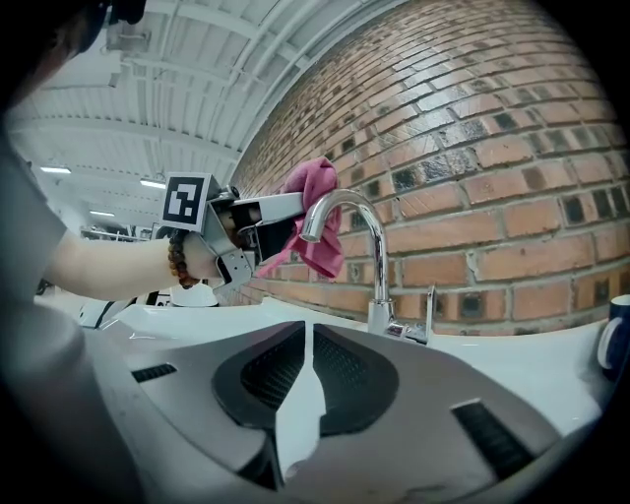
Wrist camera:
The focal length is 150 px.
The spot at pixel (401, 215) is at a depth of 26.3 cm.
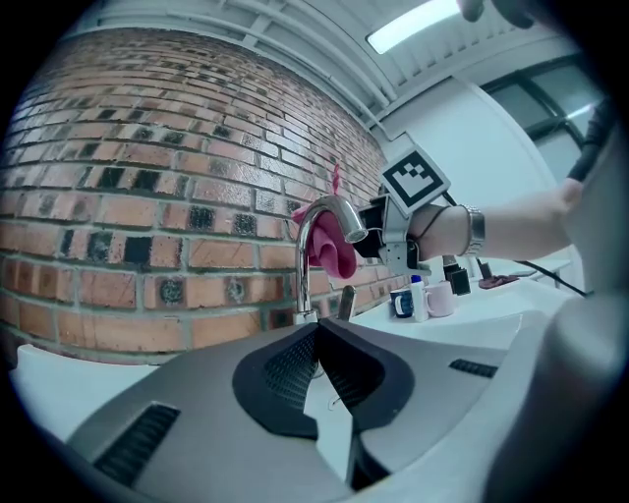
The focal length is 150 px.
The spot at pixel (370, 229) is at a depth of 19.2 cm.
